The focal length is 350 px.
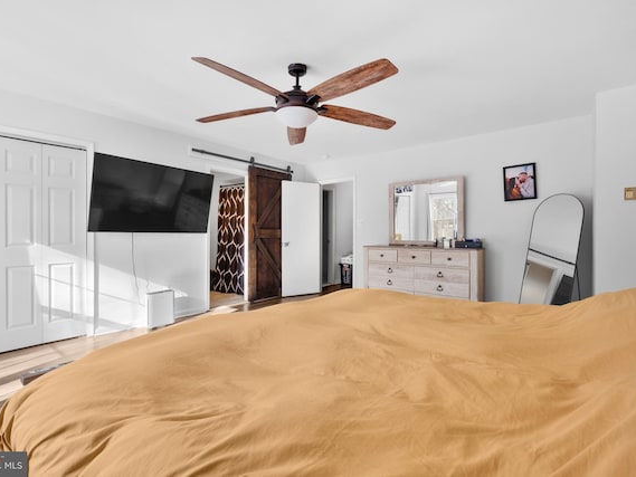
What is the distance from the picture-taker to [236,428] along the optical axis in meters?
0.75

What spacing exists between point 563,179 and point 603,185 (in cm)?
94

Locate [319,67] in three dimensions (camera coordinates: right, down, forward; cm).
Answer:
(1, -129, 264)

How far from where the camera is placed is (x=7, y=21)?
2.07 m

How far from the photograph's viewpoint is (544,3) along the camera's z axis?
198 centimetres

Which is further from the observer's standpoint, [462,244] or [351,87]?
[462,244]

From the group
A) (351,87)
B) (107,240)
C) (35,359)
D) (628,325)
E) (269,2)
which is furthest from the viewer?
(107,240)

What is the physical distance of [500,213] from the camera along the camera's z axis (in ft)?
14.3

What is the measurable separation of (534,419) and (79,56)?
326cm

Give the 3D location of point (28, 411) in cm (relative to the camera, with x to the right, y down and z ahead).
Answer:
(-76, 45, 89)

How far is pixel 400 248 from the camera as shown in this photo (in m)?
4.66

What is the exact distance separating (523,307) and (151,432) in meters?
1.86

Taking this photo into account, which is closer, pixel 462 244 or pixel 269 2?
pixel 269 2

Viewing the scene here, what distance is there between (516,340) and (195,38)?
2469 mm

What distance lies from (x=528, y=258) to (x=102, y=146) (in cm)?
481

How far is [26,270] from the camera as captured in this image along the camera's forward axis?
3.16 m

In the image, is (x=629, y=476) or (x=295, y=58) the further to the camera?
(x=295, y=58)

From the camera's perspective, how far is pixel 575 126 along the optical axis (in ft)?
12.8

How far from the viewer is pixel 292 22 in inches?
82.7

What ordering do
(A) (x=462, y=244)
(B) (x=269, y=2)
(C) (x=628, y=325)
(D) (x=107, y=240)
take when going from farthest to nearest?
1. (A) (x=462, y=244)
2. (D) (x=107, y=240)
3. (B) (x=269, y=2)
4. (C) (x=628, y=325)

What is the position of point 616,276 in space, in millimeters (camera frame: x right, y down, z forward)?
(2526, 323, 3055)

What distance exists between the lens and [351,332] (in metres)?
1.46

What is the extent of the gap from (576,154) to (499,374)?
389 cm
